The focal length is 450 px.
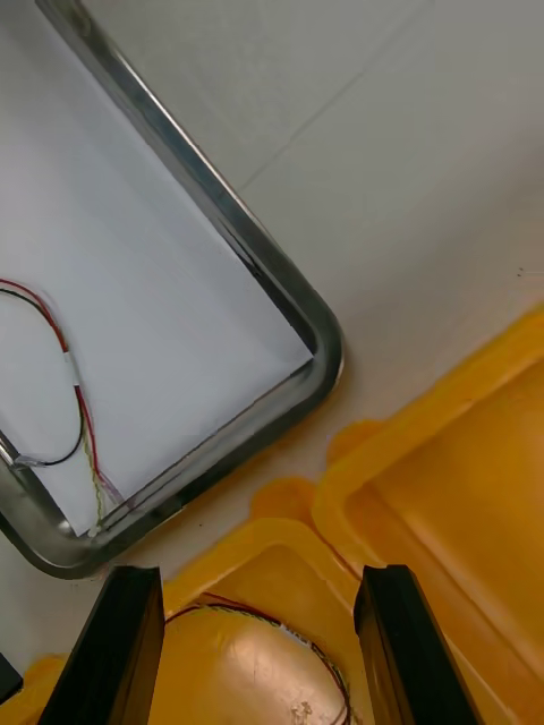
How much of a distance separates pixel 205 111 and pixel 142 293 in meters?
0.11

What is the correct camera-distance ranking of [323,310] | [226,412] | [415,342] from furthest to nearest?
[226,412] > [415,342] > [323,310]

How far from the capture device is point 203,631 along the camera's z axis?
0.31 m

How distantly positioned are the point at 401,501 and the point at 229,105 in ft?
0.84

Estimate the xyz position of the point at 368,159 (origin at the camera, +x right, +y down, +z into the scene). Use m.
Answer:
(0.059, -0.113, 0.248)

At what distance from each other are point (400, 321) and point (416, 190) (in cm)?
7.2

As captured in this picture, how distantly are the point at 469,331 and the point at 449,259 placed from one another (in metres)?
0.04

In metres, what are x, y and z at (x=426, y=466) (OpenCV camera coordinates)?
(0.099, 0.062, 0.268)

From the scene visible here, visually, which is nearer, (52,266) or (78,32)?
(78,32)

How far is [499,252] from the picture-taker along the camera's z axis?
0.801 feet

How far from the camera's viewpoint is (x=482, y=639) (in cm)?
25.3

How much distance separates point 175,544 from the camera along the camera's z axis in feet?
1.02

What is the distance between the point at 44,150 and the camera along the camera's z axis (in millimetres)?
276

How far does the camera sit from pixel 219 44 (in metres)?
0.25

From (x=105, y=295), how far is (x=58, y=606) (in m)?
0.24

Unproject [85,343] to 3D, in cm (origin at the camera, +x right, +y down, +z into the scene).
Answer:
(-11.6, -1.2, 29.3)

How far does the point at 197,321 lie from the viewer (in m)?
0.28

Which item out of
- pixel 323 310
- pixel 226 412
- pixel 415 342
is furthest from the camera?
pixel 226 412

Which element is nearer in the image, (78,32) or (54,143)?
(78,32)

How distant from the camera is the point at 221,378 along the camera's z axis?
0.28 metres

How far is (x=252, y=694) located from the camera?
31.6cm

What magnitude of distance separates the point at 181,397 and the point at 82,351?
0.07 metres

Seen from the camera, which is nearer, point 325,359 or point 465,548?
point 325,359
